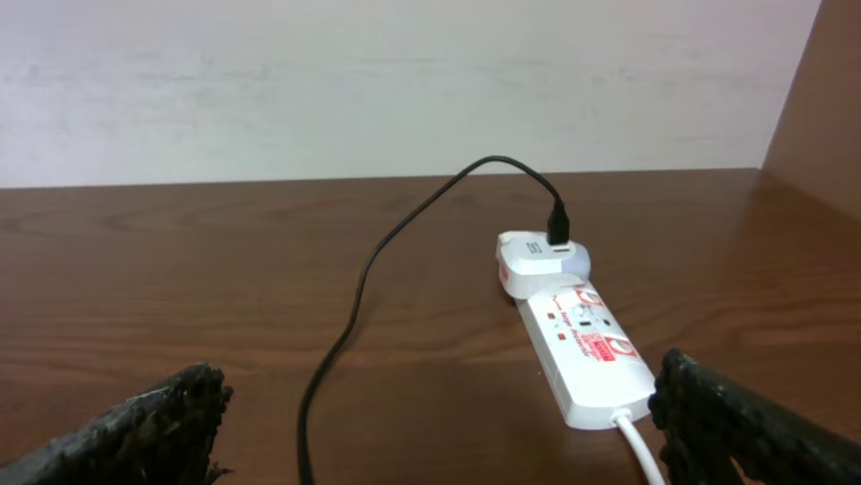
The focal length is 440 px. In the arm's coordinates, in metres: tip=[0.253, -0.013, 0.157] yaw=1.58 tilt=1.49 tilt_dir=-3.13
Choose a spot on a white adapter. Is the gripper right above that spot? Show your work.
White adapter: at (538, 256)
Spot straight below the gripper: below the picture
Offset right in the picture ≈ 0.084 m
Offset up in the picture ≈ 0.228 m
Picture right, in the arm's axes = (cos(yaw), sin(yaw)) = (cos(1.58), sin(1.58)) = (-0.009, 1.000)
Picture up, in the arm's axes = (-sin(yaw), cos(yaw)) = (-1.000, -0.009)
Move = offset right × picture right + offset up × picture up = 0.084 × (-0.009, 1.000) + 0.228 × (-1.000, -0.009) = (-0.229, 0.082) m
Target = tip + move = (0.253, -0.013) + (-0.229, 0.082) = (0.024, 0.069) m
Distance to move = √((-0.229)² + 0.082²) = 0.243 m
Lined up (within 0.02 m)? 0.243 ≥ 0.02, so no
